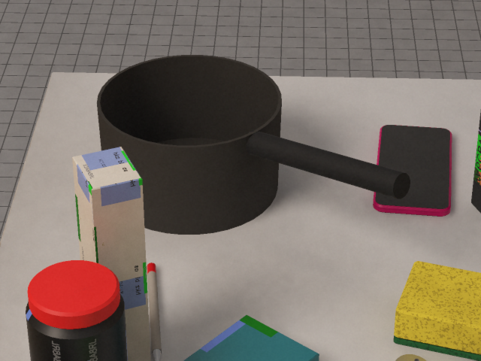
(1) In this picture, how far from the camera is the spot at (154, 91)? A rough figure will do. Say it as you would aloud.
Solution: One hundred forty centimetres
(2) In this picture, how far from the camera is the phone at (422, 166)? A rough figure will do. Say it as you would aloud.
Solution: One hundred thirty-eight centimetres
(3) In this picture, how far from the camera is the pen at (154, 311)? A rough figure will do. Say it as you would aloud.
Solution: One hundred twenty centimetres
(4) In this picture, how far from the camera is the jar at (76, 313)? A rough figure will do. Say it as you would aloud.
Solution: One hundred centimetres
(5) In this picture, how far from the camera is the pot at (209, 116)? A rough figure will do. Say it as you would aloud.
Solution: One hundred forty-two centimetres
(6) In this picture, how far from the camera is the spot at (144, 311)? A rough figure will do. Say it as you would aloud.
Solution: One hundred eleven centimetres
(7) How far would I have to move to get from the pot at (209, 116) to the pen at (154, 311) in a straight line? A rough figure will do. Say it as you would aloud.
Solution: Twenty-nine centimetres
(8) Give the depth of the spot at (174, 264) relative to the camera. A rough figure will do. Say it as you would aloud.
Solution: One hundred twenty-six centimetres
